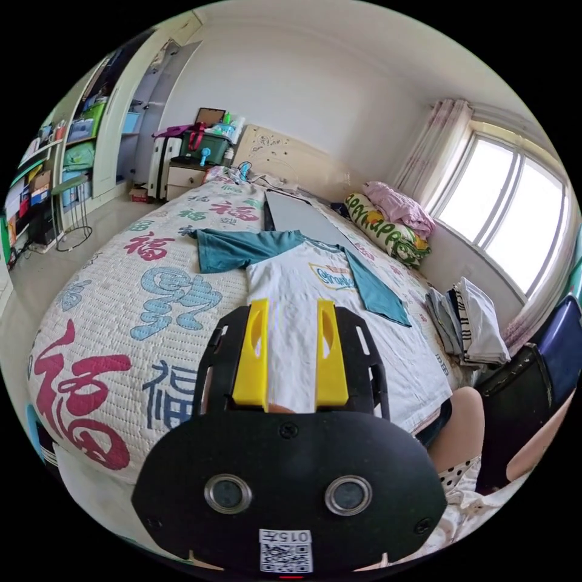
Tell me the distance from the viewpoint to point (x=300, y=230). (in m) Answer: 1.054 meters
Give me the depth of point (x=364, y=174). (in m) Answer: 2.751 meters
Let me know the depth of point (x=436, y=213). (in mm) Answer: 2137 millimeters
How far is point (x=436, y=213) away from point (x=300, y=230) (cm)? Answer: 288.6 centimeters
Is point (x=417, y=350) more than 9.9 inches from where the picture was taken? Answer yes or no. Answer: yes
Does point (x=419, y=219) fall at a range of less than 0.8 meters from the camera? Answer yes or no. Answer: no
